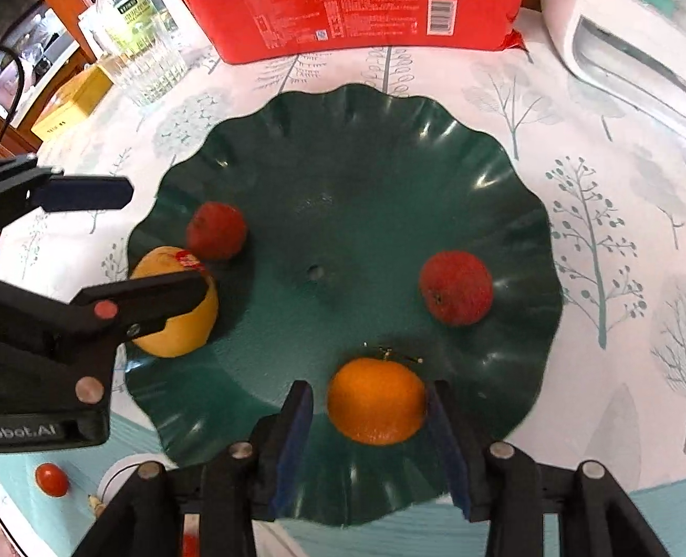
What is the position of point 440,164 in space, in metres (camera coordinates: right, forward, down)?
(0.053, 0.164, -0.064)

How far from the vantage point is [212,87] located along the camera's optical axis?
25.3 centimetres

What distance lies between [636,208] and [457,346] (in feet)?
0.571

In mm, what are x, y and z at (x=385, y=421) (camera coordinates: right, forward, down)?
(15, 107, 52)

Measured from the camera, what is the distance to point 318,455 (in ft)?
0.439

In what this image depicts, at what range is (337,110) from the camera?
18.2 centimetres

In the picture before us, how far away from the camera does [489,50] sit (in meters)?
0.216

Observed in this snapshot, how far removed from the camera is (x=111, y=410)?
0.556ft

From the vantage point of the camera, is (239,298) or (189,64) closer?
(239,298)

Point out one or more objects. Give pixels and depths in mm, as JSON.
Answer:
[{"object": "orange mandarin", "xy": [377, 399], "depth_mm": 109}, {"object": "wavy-rimmed dark green plastic dish", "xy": [474, 165], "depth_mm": 156}]

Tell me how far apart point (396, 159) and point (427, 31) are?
0.497 ft

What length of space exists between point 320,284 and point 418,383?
0.235 ft

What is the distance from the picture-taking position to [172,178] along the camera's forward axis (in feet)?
0.602

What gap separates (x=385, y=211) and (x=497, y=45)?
0.703 ft

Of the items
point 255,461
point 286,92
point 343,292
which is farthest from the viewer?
point 286,92

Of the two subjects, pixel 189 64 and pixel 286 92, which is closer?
pixel 286 92

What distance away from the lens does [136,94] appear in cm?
26.4

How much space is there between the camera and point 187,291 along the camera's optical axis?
0.357 ft
